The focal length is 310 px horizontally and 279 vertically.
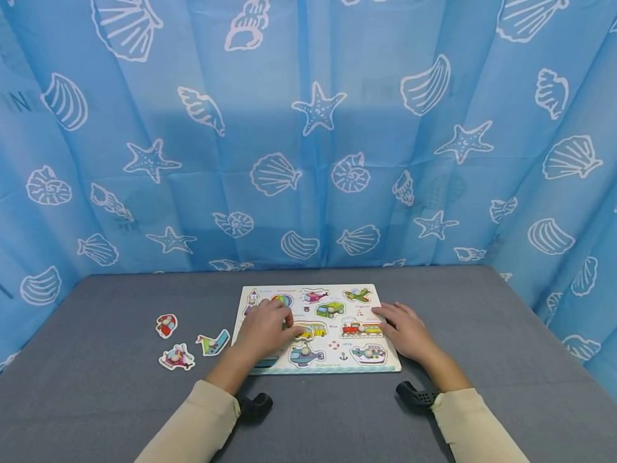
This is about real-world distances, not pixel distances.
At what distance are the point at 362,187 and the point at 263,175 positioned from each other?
196mm

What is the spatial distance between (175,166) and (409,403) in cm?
59.8

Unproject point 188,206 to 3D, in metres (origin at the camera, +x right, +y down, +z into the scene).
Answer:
(-0.252, -0.059, 0.633)

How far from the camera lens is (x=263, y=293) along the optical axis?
2.224ft

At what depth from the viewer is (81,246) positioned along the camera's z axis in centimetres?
69.8

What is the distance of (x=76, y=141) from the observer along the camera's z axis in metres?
0.553

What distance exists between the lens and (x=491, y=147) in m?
0.582

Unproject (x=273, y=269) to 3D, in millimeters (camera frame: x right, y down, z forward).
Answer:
(-86, 105, 759)

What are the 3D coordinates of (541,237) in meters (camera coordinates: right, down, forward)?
(0.524, 0.014, 0.700)

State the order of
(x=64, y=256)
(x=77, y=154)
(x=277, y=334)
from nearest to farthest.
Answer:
(x=277, y=334)
(x=77, y=154)
(x=64, y=256)

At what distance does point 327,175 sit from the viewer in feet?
1.959

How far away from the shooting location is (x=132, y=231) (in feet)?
2.212

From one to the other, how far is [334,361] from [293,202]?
1.118 ft

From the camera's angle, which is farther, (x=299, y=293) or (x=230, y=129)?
(x=299, y=293)

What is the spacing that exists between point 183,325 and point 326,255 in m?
0.351

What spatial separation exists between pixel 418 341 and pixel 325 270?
305mm

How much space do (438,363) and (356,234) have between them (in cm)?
31.2

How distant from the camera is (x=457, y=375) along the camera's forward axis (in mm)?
457

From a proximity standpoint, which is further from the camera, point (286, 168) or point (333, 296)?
point (333, 296)

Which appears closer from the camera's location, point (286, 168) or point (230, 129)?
point (230, 129)

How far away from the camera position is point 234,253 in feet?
2.368

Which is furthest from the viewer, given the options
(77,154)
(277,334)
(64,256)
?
(64,256)

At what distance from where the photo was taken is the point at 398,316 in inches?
22.47
